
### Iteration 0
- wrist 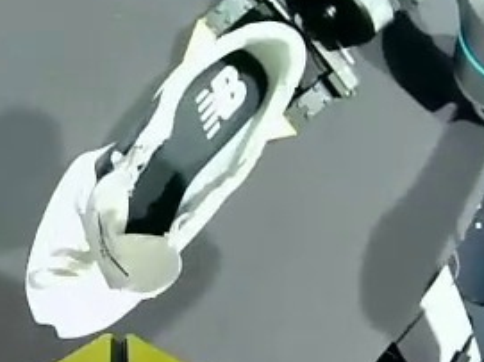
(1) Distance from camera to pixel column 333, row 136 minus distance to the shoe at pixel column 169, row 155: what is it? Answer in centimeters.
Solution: That's about 10.1 centimeters.
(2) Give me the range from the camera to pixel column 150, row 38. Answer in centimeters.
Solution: I'd say 32.3 centimeters.
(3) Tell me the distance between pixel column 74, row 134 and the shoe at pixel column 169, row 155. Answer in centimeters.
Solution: Somewhere around 8.8 centimeters.

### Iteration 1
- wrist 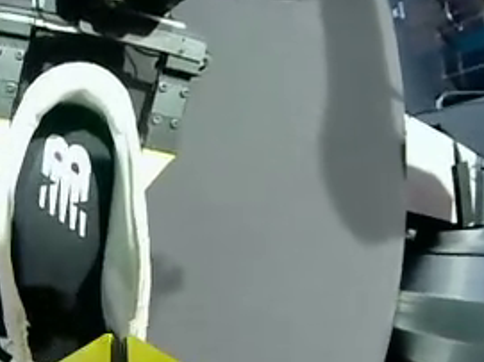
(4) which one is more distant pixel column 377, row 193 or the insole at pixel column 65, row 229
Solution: That's pixel column 377, row 193.

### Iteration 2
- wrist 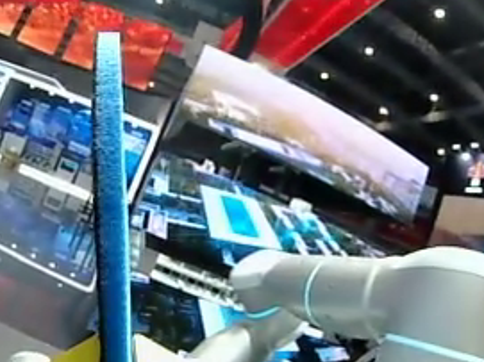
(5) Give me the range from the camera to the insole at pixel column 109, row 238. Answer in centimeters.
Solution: About 8.9 centimeters.

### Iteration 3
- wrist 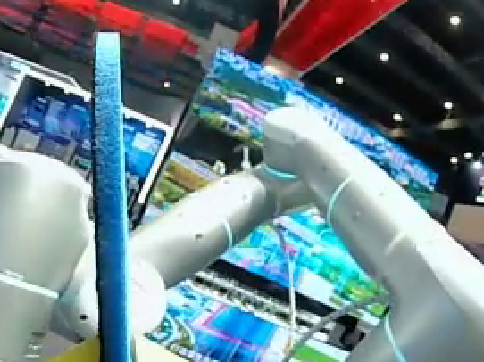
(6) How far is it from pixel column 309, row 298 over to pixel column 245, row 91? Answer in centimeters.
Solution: Close to 138.0 centimeters.
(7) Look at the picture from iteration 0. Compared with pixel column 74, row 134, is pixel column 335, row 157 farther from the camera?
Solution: Yes
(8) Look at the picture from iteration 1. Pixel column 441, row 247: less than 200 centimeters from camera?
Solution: Yes

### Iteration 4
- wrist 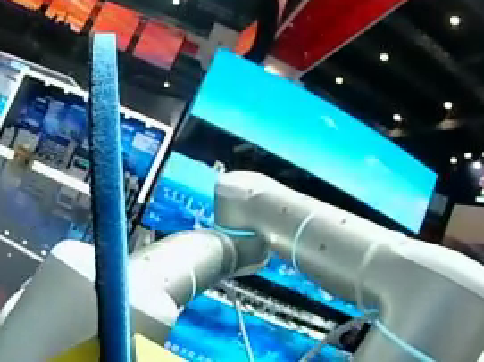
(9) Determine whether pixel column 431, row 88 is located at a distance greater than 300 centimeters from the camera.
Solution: Yes
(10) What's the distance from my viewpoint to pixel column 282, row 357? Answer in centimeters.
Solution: 241.2 centimeters.
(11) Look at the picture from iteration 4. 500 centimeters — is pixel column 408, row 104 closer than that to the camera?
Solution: No

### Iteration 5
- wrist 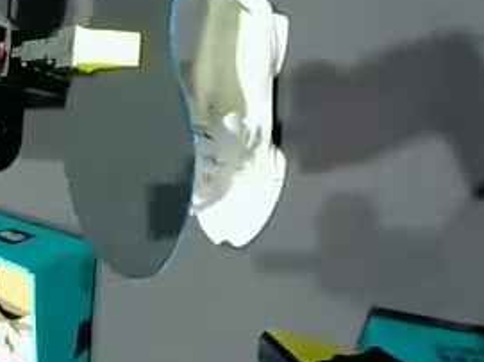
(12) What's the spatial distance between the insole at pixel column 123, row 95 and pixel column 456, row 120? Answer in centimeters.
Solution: That's roughly 38.6 centimeters.
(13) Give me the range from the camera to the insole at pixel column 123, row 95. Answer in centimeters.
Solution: Estimated at 21.7 centimeters.
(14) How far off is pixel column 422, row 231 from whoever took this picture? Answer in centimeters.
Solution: Approximately 42.6 centimeters.
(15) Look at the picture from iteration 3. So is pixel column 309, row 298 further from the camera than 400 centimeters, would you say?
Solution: No
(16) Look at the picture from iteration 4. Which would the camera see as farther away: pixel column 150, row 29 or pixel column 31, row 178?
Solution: Pixel column 150, row 29 lies farther out.
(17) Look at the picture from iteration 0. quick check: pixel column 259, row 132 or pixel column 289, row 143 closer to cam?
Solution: I'd say pixel column 259, row 132.
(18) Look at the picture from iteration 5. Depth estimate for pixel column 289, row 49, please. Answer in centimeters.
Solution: Estimated at 43.6 centimeters.
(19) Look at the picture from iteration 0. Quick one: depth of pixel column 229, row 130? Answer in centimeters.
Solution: That's 30.8 centimeters.
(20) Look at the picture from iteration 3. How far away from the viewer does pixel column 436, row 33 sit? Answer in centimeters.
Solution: Somewhere near 495.2 centimeters.
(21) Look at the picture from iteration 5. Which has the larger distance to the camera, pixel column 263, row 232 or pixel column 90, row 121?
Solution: Probably pixel column 263, row 232.
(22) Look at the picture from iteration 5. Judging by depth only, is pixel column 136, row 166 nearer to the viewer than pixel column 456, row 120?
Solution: Yes
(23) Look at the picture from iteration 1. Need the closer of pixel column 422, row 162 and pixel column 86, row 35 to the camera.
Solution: The nearer one is pixel column 86, row 35.
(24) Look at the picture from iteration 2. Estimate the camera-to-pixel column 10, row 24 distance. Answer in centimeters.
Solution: Its depth is about 536.1 centimeters.
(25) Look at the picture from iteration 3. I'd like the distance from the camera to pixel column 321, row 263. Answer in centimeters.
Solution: Close to 240.4 centimeters.
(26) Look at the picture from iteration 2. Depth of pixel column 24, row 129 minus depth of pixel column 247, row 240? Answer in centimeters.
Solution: Roughly 303.6 centimeters farther from the camera.
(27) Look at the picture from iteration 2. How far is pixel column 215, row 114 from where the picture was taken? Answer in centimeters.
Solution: I'd say 228.6 centimeters.
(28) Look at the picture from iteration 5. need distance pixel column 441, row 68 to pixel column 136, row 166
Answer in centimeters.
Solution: About 38.4 centimeters.
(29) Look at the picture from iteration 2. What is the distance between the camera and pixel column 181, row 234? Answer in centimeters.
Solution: Maybe 229.4 centimeters.
